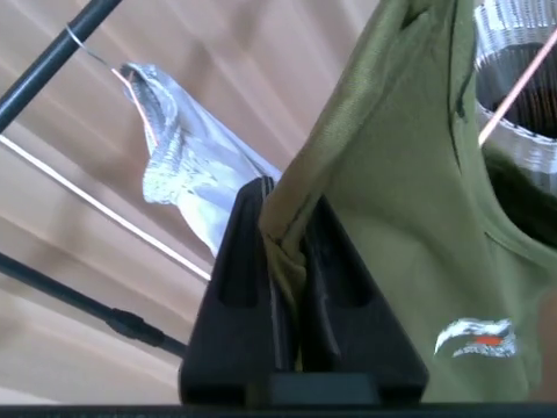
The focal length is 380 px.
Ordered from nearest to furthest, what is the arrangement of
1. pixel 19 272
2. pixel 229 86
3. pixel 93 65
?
pixel 19 272
pixel 93 65
pixel 229 86

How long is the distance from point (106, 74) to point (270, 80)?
391 millimetres

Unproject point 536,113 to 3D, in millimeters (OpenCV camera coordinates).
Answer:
(777, -290, 1192)

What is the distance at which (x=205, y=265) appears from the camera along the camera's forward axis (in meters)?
0.930

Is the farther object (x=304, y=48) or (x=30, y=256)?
(x=304, y=48)

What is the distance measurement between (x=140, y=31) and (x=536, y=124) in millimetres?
1181

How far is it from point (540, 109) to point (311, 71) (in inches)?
28.87

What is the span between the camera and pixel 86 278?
0.751 metres

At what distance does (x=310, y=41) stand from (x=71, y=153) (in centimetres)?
62.2

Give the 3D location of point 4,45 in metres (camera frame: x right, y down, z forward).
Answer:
(-0.425, -0.253, 0.549)

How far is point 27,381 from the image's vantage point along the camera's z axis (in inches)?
28.77

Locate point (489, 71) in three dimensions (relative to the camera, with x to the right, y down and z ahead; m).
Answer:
(0.602, -0.396, 1.124)

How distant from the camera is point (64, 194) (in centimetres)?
67.7

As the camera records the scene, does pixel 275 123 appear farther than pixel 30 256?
Yes

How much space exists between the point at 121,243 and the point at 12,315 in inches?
9.37

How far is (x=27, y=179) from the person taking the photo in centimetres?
63.0

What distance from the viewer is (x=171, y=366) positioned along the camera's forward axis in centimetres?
97.7

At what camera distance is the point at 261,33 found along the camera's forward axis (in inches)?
33.42

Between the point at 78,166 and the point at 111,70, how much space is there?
0.186 m

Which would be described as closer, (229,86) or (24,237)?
(24,237)

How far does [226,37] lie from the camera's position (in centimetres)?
79.9

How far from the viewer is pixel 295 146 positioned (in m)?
1.026

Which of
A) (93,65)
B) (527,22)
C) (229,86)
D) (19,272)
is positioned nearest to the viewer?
(19,272)
